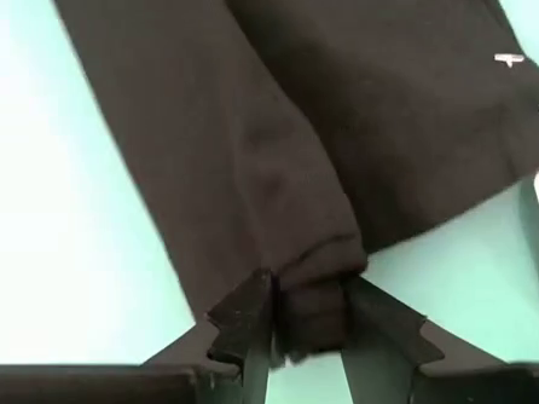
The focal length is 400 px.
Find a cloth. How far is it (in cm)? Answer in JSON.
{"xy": [324, 121], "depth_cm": 14.3}
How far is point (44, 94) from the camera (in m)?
0.188
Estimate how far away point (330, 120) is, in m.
0.142
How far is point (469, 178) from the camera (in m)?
0.132
